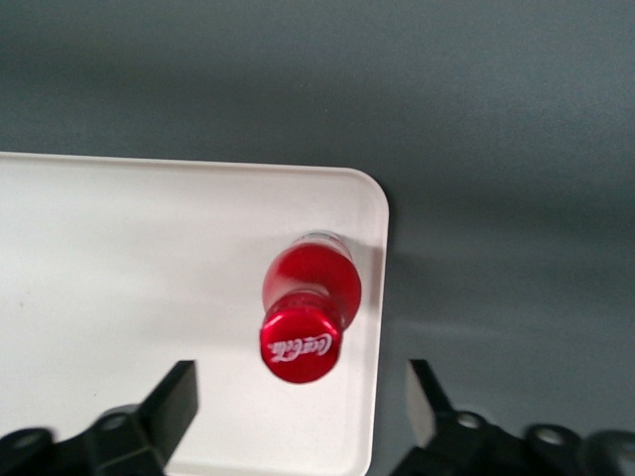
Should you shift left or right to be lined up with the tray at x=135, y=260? left
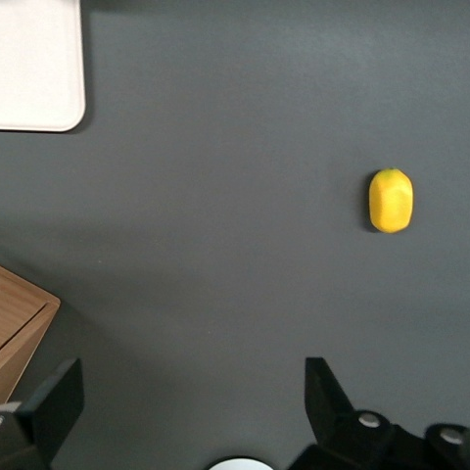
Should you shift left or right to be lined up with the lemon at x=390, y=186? right
